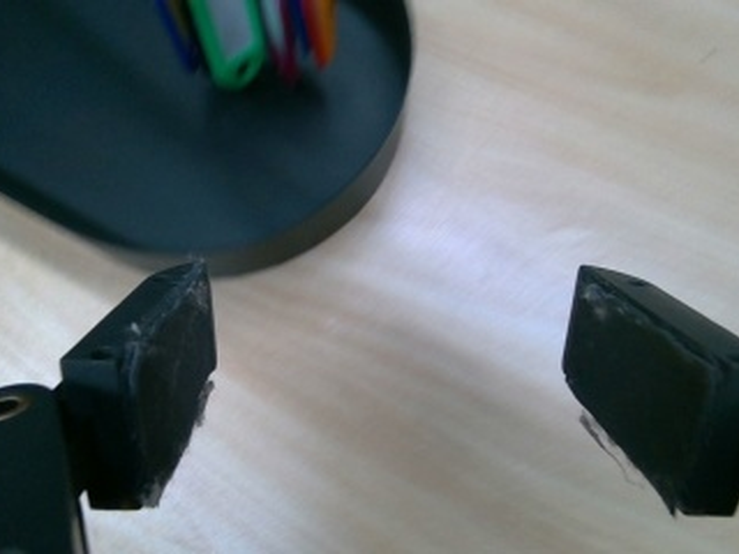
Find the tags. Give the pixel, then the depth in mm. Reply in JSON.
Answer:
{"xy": [241, 35], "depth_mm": 167}

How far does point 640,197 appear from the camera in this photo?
188 millimetres

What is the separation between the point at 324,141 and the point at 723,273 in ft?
0.493

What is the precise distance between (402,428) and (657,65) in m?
0.173

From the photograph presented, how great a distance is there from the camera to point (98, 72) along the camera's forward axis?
0.201 metres

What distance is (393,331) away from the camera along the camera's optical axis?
0.173m

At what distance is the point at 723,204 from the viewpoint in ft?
0.614

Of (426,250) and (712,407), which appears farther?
(426,250)

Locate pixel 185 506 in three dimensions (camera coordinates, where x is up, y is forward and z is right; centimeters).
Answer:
(-7.4, 15.7, -5.9)

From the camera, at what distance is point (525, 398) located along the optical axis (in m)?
0.167

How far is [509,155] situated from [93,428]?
0.168 meters

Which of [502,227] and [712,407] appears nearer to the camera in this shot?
[712,407]

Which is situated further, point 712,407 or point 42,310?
point 42,310

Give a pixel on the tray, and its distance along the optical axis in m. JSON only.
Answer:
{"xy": [208, 151], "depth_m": 0.191}

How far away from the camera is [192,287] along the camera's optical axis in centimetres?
8.9

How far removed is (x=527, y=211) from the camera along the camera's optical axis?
0.186 metres

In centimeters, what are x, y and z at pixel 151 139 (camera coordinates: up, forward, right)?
(5.4, 19.3, -8.6)

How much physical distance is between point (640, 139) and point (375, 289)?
0.117 metres

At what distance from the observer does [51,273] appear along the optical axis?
17.8cm
